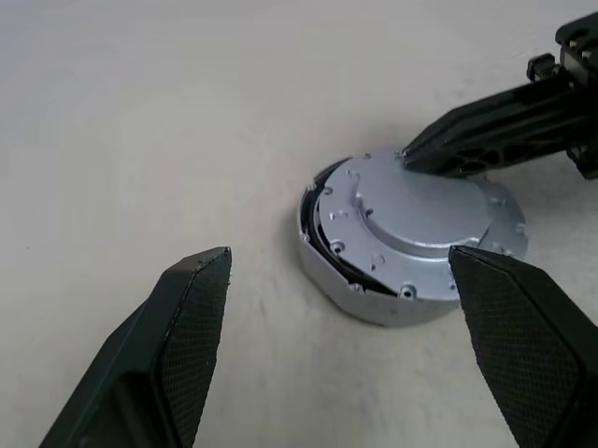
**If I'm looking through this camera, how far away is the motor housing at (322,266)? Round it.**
About 15 cm

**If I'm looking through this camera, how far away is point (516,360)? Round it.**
About 7 cm

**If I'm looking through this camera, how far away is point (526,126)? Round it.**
About 14 cm

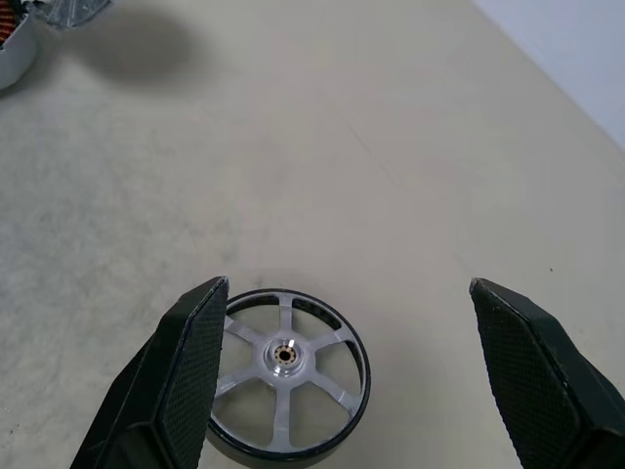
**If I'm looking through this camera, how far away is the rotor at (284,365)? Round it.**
About 15 cm

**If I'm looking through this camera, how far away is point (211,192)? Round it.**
About 21 cm

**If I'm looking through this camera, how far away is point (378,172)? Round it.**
About 27 cm

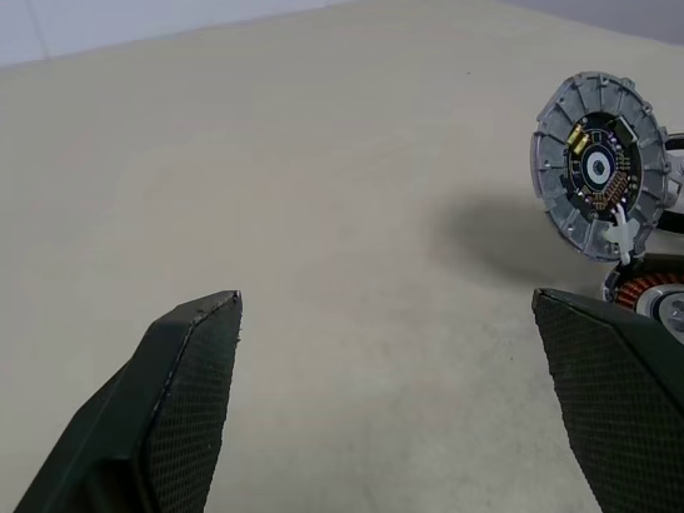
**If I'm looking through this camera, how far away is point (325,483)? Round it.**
About 18 cm

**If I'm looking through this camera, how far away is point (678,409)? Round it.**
About 6 cm

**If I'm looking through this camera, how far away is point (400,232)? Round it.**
About 29 cm

